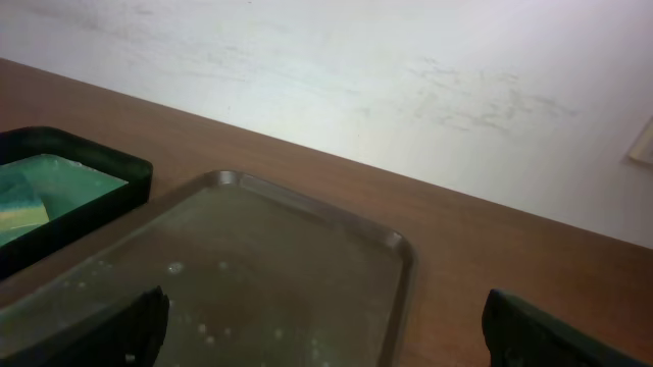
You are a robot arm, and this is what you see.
For the surface at (x=497, y=335) versus the surface at (x=634, y=140), the deeper object is the surface at (x=634, y=140).
Of the surface at (x=573, y=321) and the surface at (x=623, y=178), the one nearer the lens is the surface at (x=573, y=321).
The estimated depth of the surface at (x=213, y=128) from the camera is 25.1 in.
From the viewpoint of this photo, the surface at (x=390, y=61) is 21.6 in away.
The direct distance between the surface at (x=573, y=321) and the surface at (x=497, y=335) works out to 15.1 in.
Seen from the camera, the surface at (x=404, y=102) lies at a depth of 22.5 in.
